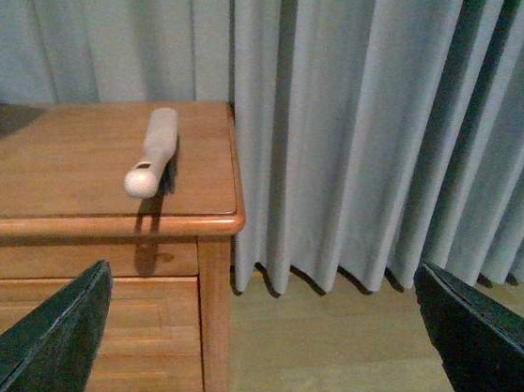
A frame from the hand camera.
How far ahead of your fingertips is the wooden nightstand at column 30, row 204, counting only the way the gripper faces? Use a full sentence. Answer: Along the gripper's pointing direction, the wooden nightstand at column 30, row 204 lies ahead of the fingertips by 282 millimetres.
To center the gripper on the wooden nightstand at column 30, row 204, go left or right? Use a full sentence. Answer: Relative to the end effector, the wooden nightstand at column 30, row 204 falls on the left.
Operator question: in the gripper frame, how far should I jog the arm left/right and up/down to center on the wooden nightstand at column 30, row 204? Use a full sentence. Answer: The alignment correction needed for the wooden nightstand at column 30, row 204 in the gripper's frame is 236 millimetres left and 156 millimetres down.
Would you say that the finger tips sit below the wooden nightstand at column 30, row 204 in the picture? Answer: Yes.
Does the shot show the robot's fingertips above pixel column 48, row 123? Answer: No.
